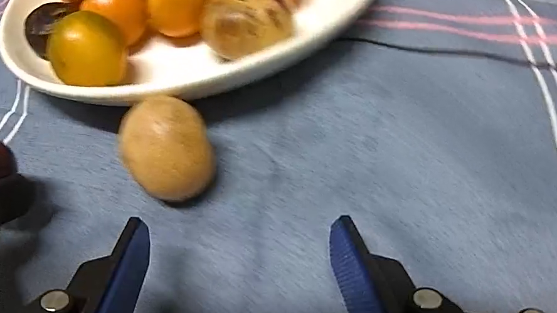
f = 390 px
Question: Moving the yellow fruit at (84, 53) away from the photo's centre by pulling: which side is the puller on, left or right?
Answer: Left.

Question: If this photo were rotated 90 degrees counterclockwise, would the yellow fruit at (84, 53) end up nearer the bottom or top?
Answer: Bottom.

Question: If the picture loses rows of pixels from its bottom, does the tan fruit at (165, 149) outlast the yellow fruit at (84, 53)?
Answer: No.

